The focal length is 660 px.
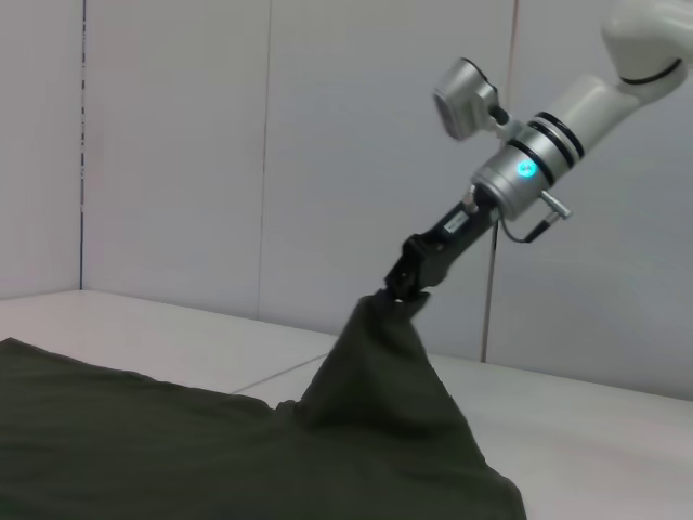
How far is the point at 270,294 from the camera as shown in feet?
3.379

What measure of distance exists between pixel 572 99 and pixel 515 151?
0.064 meters

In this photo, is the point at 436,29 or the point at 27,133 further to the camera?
the point at 27,133

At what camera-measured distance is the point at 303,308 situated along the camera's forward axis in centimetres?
100.6

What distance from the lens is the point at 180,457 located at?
0.530 meters

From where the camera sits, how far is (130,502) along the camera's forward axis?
0.457 m

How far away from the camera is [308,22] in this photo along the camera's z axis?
3.090 feet

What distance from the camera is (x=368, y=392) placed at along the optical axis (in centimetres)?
56.4

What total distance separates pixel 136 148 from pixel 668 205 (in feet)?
2.624

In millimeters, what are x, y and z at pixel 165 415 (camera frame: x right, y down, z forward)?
(-161, 141, 615)

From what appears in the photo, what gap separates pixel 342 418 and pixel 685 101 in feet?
1.735

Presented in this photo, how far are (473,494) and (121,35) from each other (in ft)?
3.051

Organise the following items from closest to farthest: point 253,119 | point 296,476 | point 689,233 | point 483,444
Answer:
point 296,476 → point 483,444 → point 689,233 → point 253,119

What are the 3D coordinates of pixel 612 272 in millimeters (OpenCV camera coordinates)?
(330, 10, 802)

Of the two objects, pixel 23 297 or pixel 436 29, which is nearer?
pixel 436 29

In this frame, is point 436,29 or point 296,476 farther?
point 436,29

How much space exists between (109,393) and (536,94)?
598 millimetres

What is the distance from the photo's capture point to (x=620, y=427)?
67.5 cm

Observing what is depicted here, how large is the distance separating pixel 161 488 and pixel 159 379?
26.0 centimetres

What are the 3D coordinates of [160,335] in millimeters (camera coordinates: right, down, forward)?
(-245, 98, 909)

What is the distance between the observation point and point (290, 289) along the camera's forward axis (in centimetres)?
101.2

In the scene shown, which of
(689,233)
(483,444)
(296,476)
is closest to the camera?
(296,476)

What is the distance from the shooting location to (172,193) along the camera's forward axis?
3.559 feet
